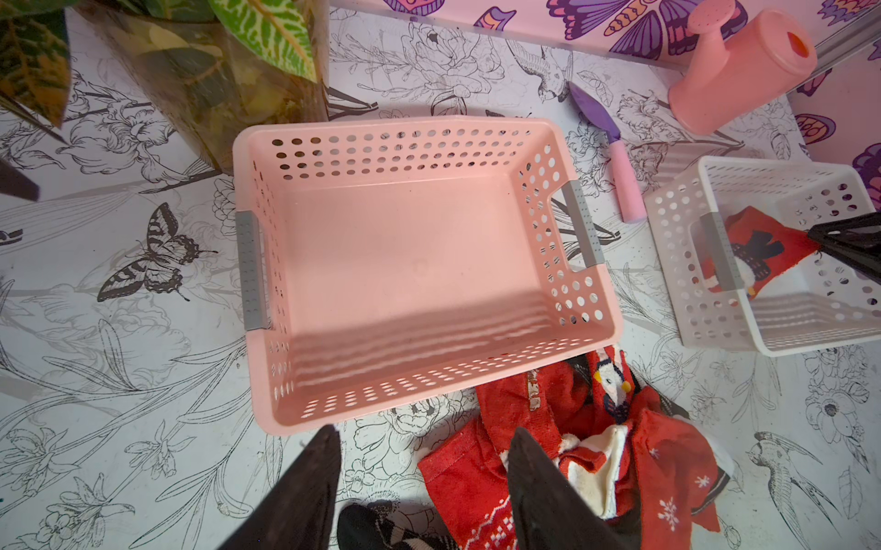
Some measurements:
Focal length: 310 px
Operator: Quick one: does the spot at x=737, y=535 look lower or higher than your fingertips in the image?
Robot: lower
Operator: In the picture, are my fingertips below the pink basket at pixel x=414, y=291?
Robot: yes
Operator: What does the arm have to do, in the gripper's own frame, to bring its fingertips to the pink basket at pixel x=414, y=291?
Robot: left: 1.1 cm, down: 7.2 cm and forward: 20.9 cm
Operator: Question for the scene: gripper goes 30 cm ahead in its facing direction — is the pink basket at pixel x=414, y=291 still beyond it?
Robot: no
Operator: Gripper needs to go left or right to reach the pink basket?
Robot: left
